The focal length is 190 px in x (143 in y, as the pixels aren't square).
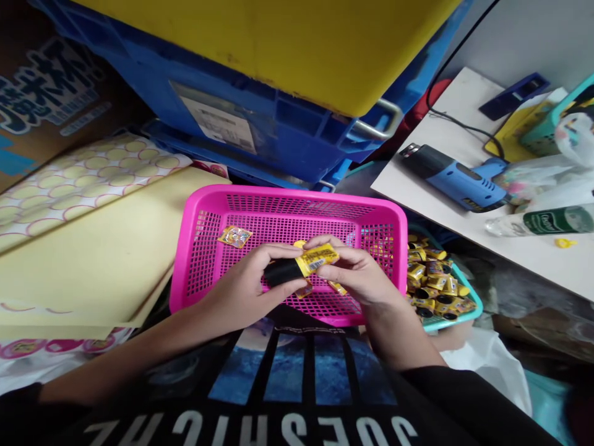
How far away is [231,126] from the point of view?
0.29 m

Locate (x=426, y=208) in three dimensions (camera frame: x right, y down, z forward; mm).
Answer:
(292, -42, 455)

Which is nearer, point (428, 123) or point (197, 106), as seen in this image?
point (197, 106)

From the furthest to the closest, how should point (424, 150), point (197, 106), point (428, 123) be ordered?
1. point (428, 123)
2. point (424, 150)
3. point (197, 106)

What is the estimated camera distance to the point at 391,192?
444mm

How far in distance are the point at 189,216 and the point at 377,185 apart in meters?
0.39

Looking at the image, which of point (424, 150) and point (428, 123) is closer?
point (424, 150)

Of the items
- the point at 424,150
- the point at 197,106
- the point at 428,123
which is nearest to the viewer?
the point at 197,106

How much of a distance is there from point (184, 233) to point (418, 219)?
0.65 metres

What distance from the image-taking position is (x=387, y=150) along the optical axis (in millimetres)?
691

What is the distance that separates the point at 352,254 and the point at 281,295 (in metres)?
0.10

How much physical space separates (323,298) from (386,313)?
5.62 inches

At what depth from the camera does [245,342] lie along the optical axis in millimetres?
167

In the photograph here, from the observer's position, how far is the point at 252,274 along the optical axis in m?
0.17

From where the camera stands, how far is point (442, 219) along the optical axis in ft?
1.51

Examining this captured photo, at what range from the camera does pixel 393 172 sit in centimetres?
45.6

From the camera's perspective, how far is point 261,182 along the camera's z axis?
408 millimetres

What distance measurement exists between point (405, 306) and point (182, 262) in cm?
29.0

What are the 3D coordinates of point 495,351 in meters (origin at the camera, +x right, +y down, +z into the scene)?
(0.587, 0.504, 0.592)

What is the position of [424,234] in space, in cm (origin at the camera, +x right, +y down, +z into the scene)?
(39.3, 4.9, 61.6)

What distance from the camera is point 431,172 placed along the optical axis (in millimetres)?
431

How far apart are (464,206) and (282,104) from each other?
1.559 feet
